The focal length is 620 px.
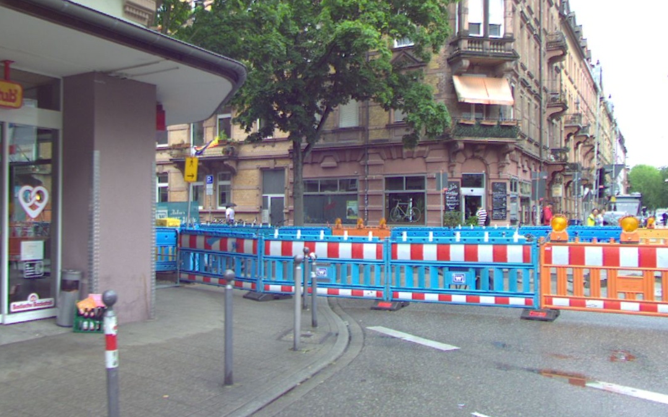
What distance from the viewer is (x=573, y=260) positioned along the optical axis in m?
9.17

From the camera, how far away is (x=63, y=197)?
705 centimetres

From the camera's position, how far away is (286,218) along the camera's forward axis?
91.3 feet

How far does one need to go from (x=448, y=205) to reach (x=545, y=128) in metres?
13.5

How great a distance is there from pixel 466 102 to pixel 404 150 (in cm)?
349

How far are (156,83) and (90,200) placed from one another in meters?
1.82

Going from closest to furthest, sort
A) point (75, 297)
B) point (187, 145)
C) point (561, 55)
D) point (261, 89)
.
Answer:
point (75, 297) < point (261, 89) < point (187, 145) < point (561, 55)

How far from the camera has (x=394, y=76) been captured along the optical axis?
2266 centimetres

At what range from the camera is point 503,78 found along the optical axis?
93.9 feet

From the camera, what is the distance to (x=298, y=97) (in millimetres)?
23550

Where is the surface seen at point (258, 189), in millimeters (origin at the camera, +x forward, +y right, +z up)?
(32585, -4053, 1001)

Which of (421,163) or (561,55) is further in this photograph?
(561,55)

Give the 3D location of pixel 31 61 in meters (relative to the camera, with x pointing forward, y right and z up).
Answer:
(6.40, -3.36, 1.58)

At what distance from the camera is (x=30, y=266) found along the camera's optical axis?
21.8 feet

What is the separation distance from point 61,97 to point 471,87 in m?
23.0

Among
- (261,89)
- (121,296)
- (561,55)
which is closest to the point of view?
(121,296)

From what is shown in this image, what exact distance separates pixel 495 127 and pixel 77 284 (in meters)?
23.8

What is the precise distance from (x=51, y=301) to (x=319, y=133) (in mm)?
18985

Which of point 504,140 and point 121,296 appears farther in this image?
point 504,140

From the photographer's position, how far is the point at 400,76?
2452cm

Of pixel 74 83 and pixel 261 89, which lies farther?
pixel 261 89

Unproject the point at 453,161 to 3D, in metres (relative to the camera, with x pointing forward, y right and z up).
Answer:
(28.10, 5.09, 1.98)

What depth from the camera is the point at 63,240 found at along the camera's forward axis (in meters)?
7.06
